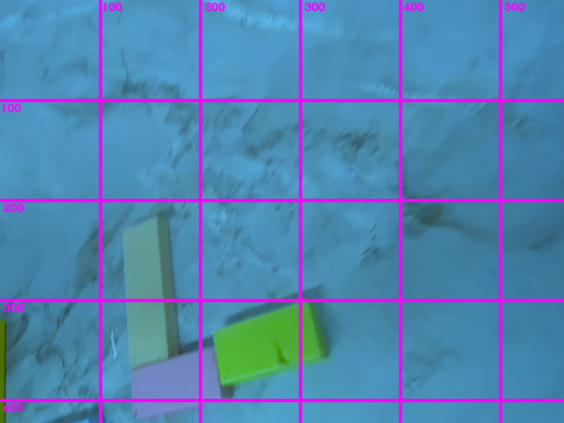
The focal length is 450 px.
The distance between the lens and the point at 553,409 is 21 cm.
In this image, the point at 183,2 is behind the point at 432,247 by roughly 13 cm.
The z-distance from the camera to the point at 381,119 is 28 cm.
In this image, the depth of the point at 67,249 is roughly 33 cm.
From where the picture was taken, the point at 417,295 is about 24 cm away.
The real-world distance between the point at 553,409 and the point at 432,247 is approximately 9 cm.
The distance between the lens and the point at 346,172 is 28 cm.
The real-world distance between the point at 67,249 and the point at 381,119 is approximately 24 cm.
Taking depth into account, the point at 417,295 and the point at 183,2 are 29 cm apart.
